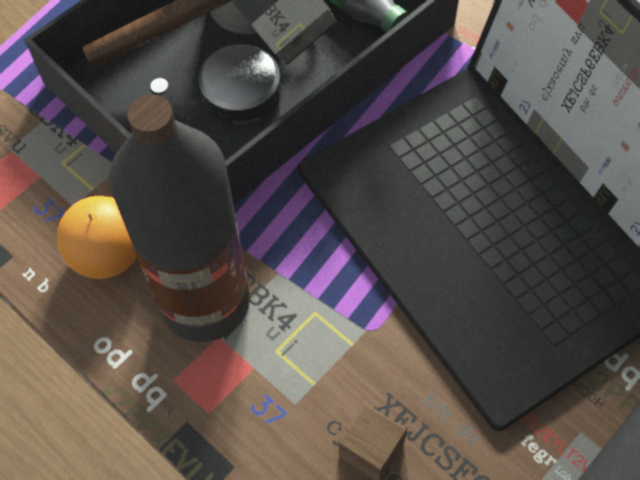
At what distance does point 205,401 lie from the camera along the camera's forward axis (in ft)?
2.881

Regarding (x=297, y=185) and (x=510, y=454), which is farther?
(x=297, y=185)

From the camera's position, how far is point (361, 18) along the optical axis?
1.051 meters

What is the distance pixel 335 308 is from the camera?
919 mm

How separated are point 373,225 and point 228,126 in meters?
0.195

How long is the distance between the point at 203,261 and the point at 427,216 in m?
0.276

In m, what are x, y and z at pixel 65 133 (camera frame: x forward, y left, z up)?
(1.017, 0.270, 0.113)

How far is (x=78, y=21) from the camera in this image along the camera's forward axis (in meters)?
1.014

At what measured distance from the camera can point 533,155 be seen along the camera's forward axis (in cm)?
98.2

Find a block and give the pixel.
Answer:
(372, 442)

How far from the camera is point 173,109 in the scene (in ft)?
3.363

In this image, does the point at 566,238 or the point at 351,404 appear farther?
the point at 566,238

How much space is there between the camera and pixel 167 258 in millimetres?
749

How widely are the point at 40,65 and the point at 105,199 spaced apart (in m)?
0.195

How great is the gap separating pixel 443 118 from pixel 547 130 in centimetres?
10.8

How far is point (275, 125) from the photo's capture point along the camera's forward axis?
0.927 metres

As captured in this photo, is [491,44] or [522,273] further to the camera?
[491,44]

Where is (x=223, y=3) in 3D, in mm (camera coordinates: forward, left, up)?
(983, 99, 243)

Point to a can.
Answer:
(240,84)
